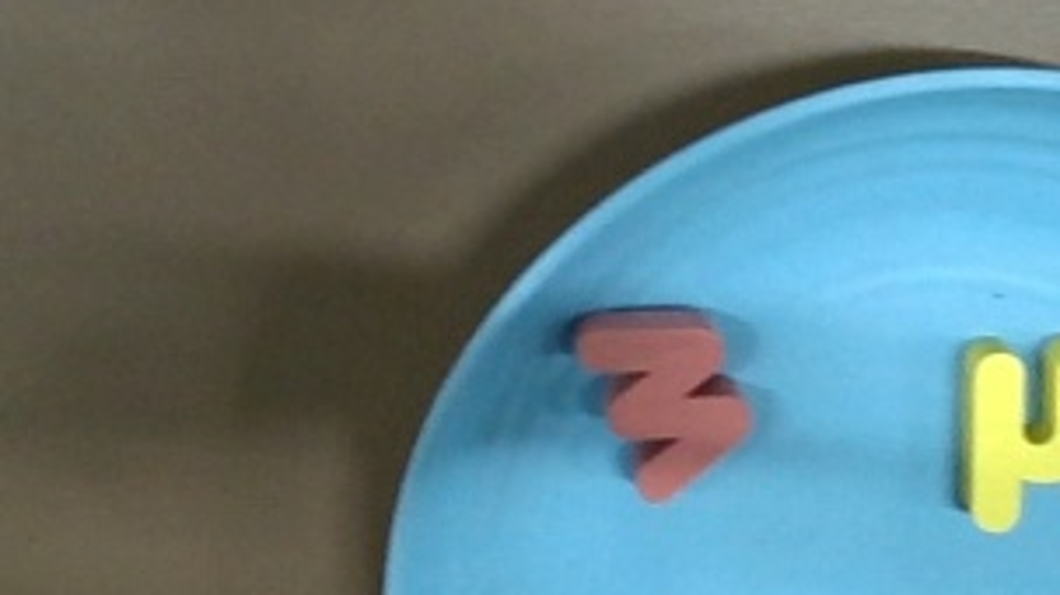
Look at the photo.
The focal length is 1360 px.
Judging by the photo, is the small red foam letter @ [673, 400] more to the left or more to the right than the tiny yellow foam letter @ [1005, 453]? Answer: left
Is the small red foam letter @ [673, 400] narrow enough to fit between the fingers when they open to 10 mm? Return a boolean. Answer: false
